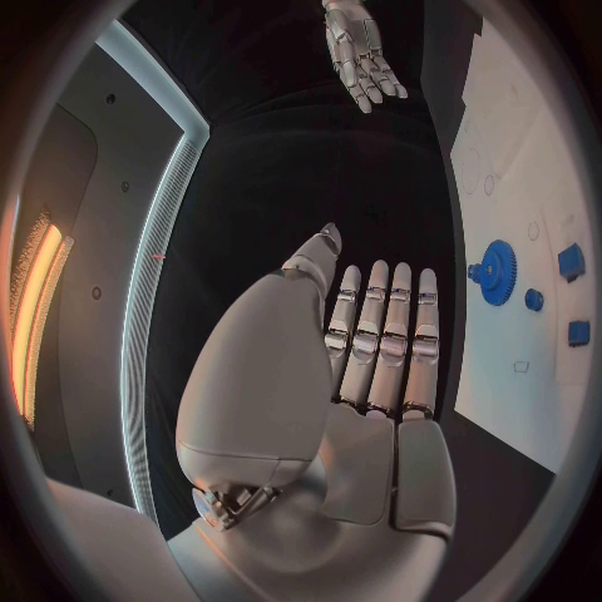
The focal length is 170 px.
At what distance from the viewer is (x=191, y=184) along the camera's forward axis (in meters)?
1.074

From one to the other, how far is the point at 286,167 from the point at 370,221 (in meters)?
0.444

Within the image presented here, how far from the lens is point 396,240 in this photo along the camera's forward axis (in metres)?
0.466

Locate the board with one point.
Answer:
(527, 164)

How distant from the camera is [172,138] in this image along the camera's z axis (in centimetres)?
93.4

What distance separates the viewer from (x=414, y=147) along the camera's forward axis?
484mm

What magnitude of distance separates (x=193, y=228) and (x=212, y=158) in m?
0.509

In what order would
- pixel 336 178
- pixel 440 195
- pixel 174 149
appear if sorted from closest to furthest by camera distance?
pixel 440 195
pixel 336 178
pixel 174 149

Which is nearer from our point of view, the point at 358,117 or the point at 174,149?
the point at 358,117

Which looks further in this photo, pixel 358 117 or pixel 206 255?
pixel 206 255

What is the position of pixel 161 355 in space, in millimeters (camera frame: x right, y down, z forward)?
(-920, 281, 858)

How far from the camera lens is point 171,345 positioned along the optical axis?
821 millimetres

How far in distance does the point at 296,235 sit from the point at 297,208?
9.4 centimetres

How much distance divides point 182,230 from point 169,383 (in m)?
0.810

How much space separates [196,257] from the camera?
0.841 meters

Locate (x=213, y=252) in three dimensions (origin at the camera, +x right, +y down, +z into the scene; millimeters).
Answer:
(-450, -197, 780)

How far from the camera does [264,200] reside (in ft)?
2.298

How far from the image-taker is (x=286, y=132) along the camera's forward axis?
2.426ft
